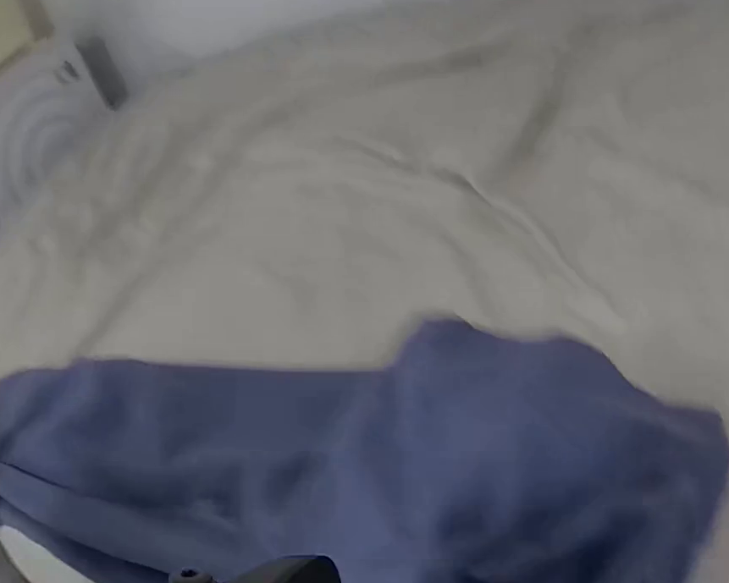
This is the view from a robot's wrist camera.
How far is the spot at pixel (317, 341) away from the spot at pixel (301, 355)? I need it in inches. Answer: Around 0.6 in
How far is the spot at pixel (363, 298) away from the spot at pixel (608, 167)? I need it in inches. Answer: Around 8.2 in
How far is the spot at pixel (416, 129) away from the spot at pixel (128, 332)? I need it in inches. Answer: Around 13.0 in
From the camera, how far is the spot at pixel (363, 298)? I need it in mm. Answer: Around 336 mm
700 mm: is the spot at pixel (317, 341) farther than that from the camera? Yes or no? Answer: No
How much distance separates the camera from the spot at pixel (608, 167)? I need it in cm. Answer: Around 33.0 cm
